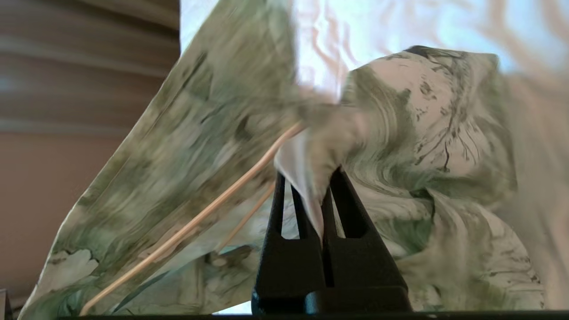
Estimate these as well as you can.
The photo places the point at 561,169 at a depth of 249 mm.
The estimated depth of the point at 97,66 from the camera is 1223 mm.
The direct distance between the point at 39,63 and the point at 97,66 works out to 192 mm.
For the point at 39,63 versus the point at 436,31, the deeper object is the point at 39,63.
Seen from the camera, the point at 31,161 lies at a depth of 1106 mm.
